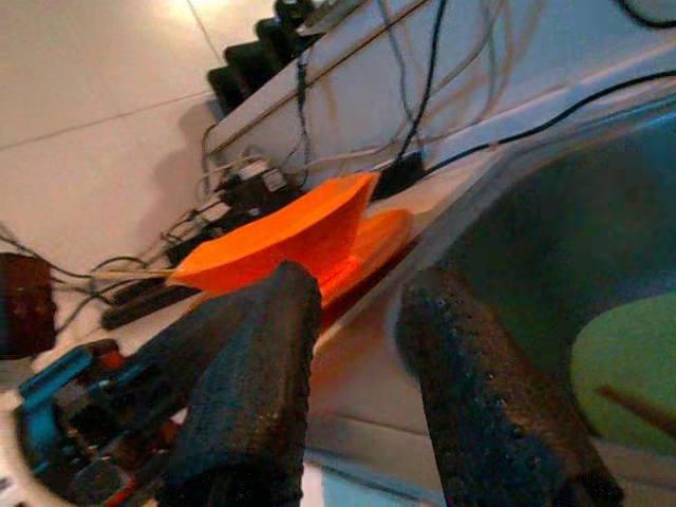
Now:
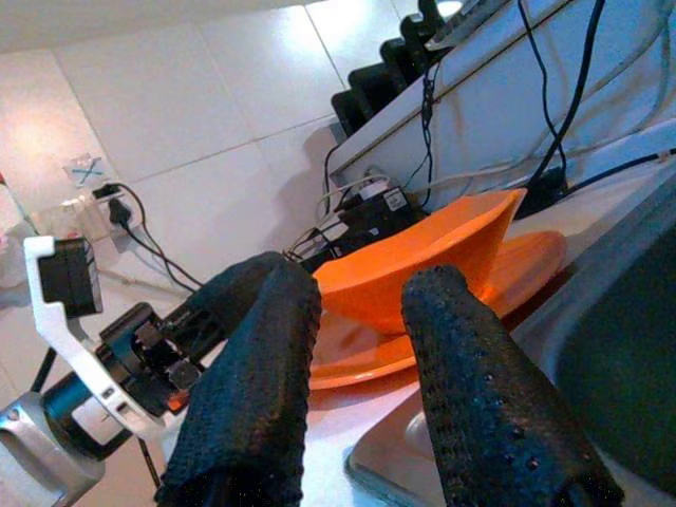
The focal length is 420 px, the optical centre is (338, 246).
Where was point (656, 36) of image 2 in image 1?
[485, 42]
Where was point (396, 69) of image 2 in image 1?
[272, 49]
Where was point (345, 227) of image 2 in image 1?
[226, 207]
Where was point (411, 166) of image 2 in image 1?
[288, 147]
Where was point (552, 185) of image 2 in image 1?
[411, 168]
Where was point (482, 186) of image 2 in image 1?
[354, 168]
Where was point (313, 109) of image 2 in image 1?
[187, 84]
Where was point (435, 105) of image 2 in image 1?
[309, 88]
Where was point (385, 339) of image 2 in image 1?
hidden
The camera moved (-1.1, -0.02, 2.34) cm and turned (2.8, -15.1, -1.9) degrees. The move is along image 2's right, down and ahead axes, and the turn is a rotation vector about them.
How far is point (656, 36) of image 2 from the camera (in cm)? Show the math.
Match in image 1: (485, 42)
Lens distortion: small
Without the rotation = (485, 42) rotated by (-2.8, 15.1, 1.9) degrees = (627, 47)
Disparity in x = 627 - 656 = -29 px
Pixels from centre = 627 - 338 = 289 px
Depth = (focal length · move right - pixels from centre · move ahead) / disparity = (420 · (-1.1) - 289 · 2.34) / (-29) = (-462 - 676.26) / (-29) = -1138.26 / (-29) = 39.3 cm
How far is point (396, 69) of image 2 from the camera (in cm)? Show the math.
Match in image 1: (272, 49)
Lens distortion: small
Without the rotation = (272, 49) rotated by (-2.8, 15.1, 1.9) degrees = (390, 74)
Disparity in x = 390 - 396 = -6 px, too small to triangulate
Estimated depth ≈ 73.2 cm
